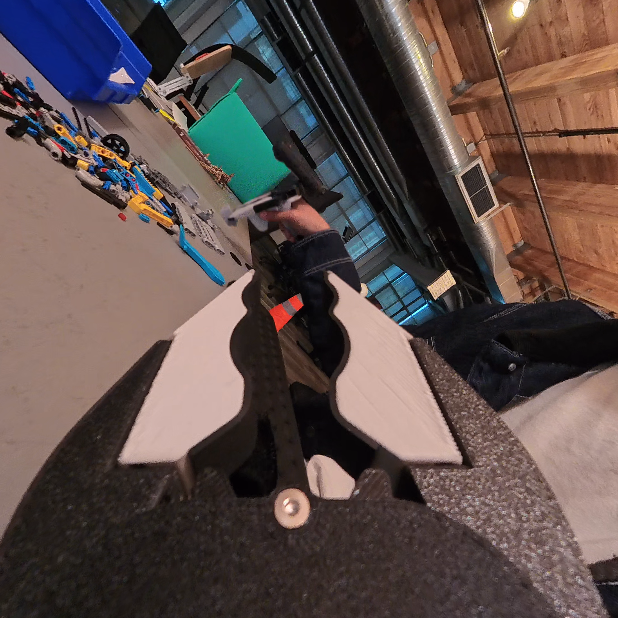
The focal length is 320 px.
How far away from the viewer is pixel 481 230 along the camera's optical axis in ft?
13.211

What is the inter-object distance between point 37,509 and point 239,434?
0.037 m

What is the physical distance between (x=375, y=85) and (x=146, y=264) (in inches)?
217.80

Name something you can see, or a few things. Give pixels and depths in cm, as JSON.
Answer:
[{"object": "table", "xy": [22, 294], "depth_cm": 16.2}, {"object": "green bin", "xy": [237, 147], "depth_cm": 130.3}, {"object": "blue bin", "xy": [42, 9], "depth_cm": 33.6}]

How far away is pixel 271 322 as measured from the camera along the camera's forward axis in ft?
1.572

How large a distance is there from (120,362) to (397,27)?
393.8 centimetres

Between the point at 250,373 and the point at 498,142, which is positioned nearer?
the point at 250,373

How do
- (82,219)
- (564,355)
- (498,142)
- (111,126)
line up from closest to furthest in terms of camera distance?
1. (82,219)
2. (564,355)
3. (111,126)
4. (498,142)

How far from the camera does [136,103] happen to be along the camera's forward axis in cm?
77.2

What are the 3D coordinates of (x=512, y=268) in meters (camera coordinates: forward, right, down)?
(4.800, 2.980, -0.599)

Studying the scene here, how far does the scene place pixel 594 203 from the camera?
3.139 m

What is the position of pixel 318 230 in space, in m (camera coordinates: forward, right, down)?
(0.588, 0.016, -0.148)

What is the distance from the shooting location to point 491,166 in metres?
4.278

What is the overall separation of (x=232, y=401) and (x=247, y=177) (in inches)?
56.83

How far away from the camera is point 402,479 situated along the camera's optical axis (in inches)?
2.58

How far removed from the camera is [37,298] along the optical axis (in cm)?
16.9

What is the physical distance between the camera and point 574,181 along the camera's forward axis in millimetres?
3458

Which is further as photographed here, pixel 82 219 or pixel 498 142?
pixel 498 142
